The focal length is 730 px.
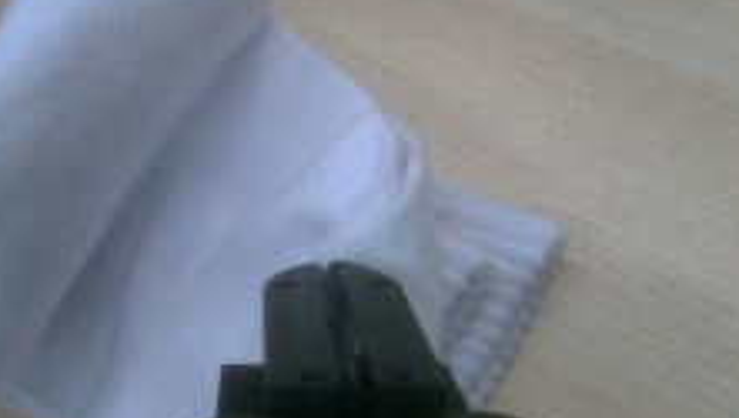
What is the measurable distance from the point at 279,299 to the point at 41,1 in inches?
1.99

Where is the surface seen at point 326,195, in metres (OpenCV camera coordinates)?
(-0.006, -0.002, 0.102)

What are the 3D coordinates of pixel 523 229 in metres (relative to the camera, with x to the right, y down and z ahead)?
(0.026, 0.004, 0.130)

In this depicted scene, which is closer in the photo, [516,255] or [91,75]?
[91,75]

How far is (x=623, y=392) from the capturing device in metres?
0.125

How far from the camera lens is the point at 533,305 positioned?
12.4 cm

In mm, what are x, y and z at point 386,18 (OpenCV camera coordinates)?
(3, -38, 153)

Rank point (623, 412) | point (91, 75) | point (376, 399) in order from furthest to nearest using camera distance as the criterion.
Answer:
point (623, 412) > point (91, 75) > point (376, 399)

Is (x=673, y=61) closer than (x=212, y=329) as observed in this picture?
No

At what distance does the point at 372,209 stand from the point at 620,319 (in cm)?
5.4

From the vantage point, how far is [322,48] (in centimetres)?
15.4

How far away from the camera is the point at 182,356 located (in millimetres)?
108

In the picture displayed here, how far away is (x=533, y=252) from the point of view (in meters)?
0.126

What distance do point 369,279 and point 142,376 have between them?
46 millimetres

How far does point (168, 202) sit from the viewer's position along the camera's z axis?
0.108 m

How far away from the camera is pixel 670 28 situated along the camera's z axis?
0.459 feet

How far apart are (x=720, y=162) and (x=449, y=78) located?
0.159ft

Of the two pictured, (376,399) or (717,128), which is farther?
(717,128)

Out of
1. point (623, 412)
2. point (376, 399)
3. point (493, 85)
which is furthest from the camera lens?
point (493, 85)

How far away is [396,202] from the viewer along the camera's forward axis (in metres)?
0.099

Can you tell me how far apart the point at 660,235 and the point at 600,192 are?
12mm

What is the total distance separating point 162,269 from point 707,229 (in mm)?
90

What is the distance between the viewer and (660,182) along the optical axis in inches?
5.24
